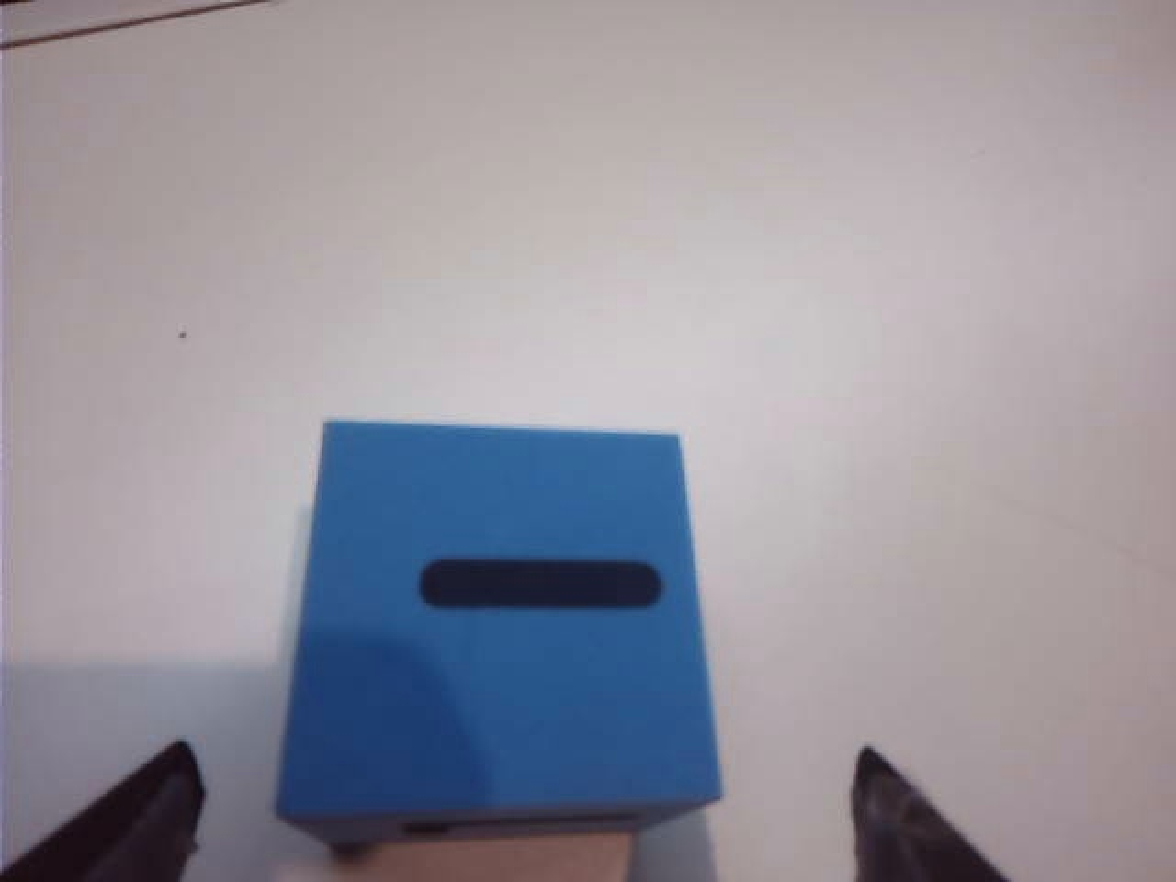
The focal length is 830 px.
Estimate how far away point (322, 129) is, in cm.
20.8
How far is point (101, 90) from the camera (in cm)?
20.2
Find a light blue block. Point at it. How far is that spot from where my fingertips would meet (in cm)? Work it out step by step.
Where the fingertips would meet: at (522, 777), depth ~ 9.5 cm
Light blue block: at (497, 623), depth ~ 10.4 cm
Ahead = object depth - fingertip depth = 10.4 - 9.5 = 0.9 cm
Right of the fingertips ~ -0.4 cm
Down from the fingertips ~ -1.5 cm
Distance = sqrt(ahead**2 + right**2 + down**2) = sqrt(0.9**2 + (-0.4)**2 + (-1.5)**2) = 1.8 cm
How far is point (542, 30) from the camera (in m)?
0.240
